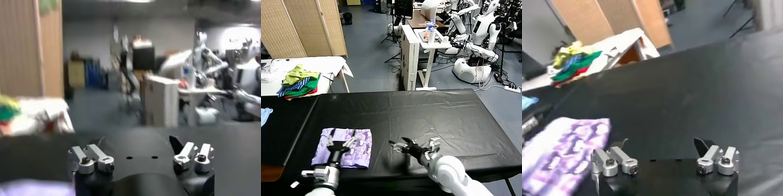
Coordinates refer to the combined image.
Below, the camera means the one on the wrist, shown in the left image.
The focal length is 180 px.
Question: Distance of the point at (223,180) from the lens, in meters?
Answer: The point at (223,180) sits about 0.369 m away.

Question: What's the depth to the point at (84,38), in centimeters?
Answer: 671.4 cm.

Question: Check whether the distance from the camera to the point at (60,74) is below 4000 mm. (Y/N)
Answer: Y.

